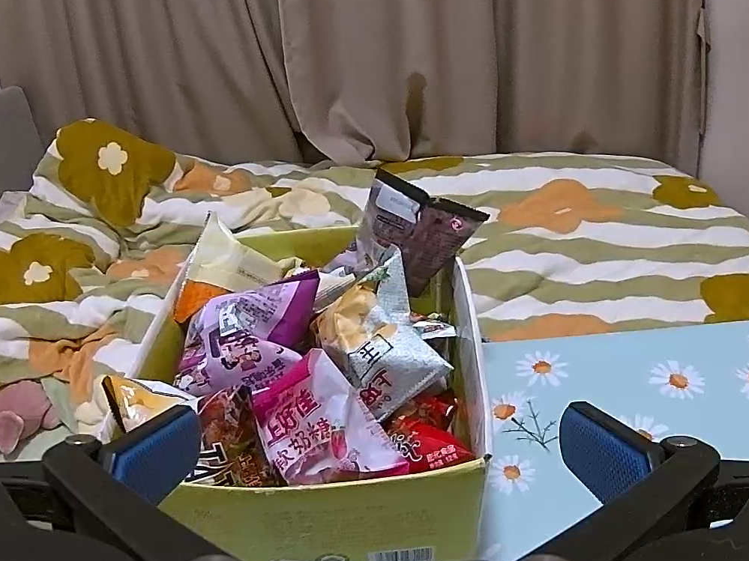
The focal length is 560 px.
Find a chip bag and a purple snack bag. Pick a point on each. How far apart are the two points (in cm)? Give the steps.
Chip bag: at (319, 433), depth: about 32.4 cm
Purple snack bag: at (240, 338), depth: about 37.2 cm
Offset in the image plane: about 7.9 cm
Depth offset = 37.2 - 32.4 = 4.8 cm
Total distance = sqrt(offset in the image plane^2 + depth offset^2) = sqrt(7.9^2 + 4.8^2) = 9.2 cm
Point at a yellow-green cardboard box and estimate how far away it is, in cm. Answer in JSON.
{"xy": [402, 520], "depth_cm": 31.2}
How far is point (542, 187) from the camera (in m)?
1.253
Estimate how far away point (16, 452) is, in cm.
71.6
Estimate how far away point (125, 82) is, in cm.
147.2
